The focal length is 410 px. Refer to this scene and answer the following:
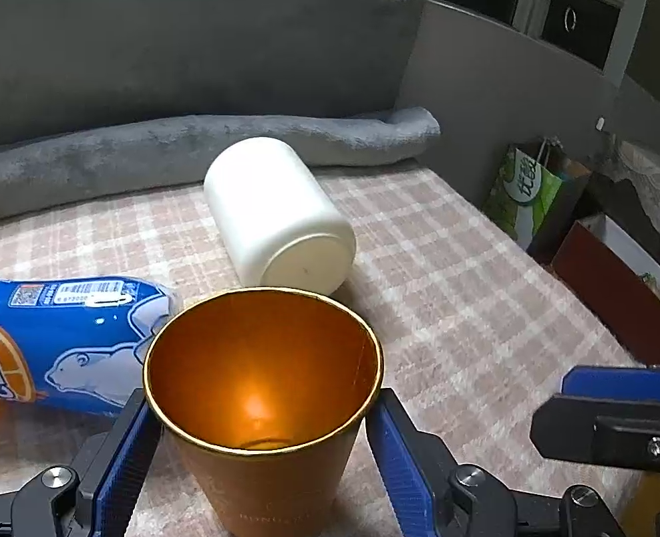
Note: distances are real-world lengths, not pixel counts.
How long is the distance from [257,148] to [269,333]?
152 millimetres

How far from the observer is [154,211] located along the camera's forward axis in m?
0.307

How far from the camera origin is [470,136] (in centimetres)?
59.7

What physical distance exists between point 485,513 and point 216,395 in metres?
0.108

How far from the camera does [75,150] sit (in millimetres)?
277

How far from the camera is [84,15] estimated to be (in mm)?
241

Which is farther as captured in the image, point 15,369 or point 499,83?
point 499,83

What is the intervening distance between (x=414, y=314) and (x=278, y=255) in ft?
0.374

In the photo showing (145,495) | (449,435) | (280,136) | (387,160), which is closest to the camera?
(145,495)

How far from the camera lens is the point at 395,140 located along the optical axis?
16.43 inches

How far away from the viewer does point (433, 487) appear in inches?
3.05

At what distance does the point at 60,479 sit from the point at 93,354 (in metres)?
0.085

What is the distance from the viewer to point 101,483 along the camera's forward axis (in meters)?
0.067

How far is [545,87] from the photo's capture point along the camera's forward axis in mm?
612

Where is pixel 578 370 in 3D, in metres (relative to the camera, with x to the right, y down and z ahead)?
(0.118, 0.045, 0.163)

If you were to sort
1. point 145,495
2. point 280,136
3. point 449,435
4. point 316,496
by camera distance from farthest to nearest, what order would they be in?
point 280,136
point 449,435
point 145,495
point 316,496

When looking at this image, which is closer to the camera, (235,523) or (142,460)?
(142,460)

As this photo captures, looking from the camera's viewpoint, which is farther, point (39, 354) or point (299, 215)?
point (299, 215)

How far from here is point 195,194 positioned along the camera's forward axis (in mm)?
335

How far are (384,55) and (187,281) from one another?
343 mm

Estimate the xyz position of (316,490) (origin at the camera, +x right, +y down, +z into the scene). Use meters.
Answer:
(-0.002, 0.069, 0.115)

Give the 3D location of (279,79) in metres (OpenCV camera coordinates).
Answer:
(-0.045, -0.191, 0.382)

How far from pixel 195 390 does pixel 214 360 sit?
0.013 m
